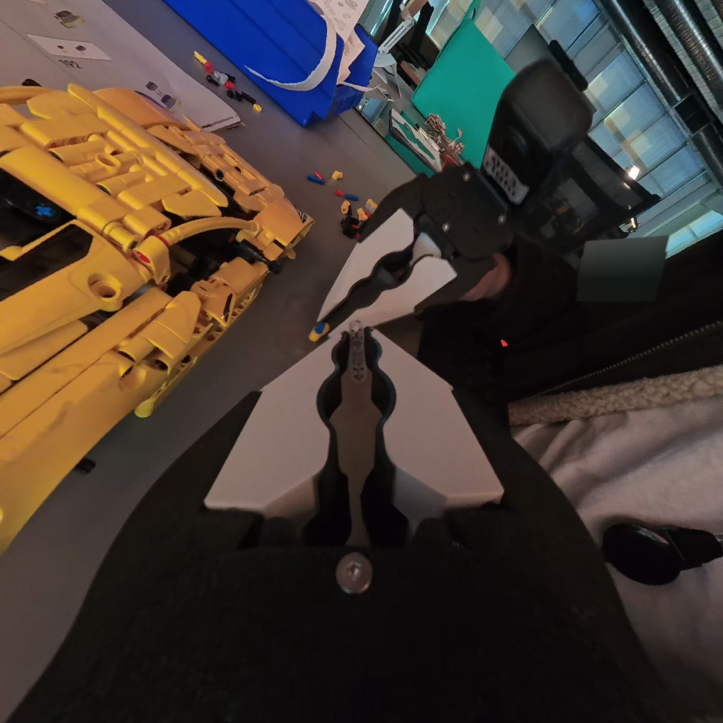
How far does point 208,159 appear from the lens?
0.187m

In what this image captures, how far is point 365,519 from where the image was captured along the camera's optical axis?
0.580ft

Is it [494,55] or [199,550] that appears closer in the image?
[199,550]

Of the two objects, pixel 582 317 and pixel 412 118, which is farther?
pixel 412 118

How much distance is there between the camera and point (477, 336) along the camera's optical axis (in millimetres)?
344

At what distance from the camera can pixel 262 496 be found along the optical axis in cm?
6.5

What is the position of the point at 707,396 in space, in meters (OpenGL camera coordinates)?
(0.230, -0.023, -0.201)

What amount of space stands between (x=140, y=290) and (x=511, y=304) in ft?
1.023

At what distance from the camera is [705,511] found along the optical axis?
0.575 feet

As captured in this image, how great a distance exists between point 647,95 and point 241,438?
25.373 ft

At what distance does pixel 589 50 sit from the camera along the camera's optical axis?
15.589 feet

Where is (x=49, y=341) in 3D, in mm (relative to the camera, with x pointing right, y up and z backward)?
(-93, 6, -90)

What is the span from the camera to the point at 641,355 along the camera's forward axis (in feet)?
0.774

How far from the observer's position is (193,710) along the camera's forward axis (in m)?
0.037

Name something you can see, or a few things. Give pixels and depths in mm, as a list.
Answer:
- blue bin (273, 58): 361 mm
- grey tabletop (273, 305): 218 mm
- instruction sheet (117, 70): 242 mm
- yellow-and-blue pin (318, 331): 214 mm
- thin grey beam (357, 354): 148 mm

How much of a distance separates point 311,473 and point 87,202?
116 millimetres

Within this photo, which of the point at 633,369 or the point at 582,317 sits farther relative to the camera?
the point at 582,317

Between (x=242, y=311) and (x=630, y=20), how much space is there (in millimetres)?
6886
